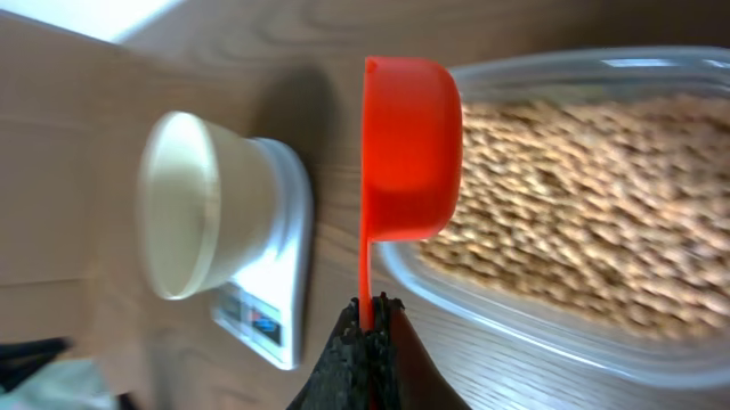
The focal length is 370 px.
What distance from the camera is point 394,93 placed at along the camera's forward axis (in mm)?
99

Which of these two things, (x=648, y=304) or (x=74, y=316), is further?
(x=74, y=316)

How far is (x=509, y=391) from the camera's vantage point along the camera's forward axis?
22.5cm

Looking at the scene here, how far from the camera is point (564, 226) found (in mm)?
161

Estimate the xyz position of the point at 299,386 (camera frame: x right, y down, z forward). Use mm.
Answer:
(-61, 181, 363)

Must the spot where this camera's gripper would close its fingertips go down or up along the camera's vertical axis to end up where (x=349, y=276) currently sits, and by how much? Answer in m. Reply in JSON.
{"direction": "down", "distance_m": 0.028}

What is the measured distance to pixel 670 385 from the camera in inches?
4.84

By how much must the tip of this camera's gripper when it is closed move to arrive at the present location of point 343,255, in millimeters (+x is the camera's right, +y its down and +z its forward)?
(-15, 12, 232)

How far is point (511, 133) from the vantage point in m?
0.18

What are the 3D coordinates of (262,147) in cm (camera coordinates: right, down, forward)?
(-9.5, -5.4, 35.7)

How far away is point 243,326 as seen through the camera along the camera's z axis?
408 mm

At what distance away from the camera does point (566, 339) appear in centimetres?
14.3

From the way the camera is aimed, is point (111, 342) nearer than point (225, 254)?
No

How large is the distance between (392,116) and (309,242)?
10.42 inches

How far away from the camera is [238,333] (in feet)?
1.36

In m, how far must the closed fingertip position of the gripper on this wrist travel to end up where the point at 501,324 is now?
0.09

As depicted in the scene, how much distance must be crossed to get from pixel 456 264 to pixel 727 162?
111mm

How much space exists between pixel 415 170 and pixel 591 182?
99 millimetres

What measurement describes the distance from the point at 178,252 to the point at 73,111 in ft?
2.48

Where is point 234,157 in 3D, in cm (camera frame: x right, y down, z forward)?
(-10.4, -3.7, 30.2)

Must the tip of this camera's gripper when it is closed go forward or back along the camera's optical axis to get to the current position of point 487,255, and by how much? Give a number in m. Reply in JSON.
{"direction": "forward", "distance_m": 0.089}

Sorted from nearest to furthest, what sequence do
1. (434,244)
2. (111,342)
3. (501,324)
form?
(501,324) < (434,244) < (111,342)

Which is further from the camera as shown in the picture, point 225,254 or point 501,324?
point 225,254

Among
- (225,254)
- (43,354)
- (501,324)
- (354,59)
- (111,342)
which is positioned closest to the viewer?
(501,324)

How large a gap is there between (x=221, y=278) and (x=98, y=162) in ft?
2.73

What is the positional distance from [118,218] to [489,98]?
878 mm

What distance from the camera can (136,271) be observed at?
2.345 feet
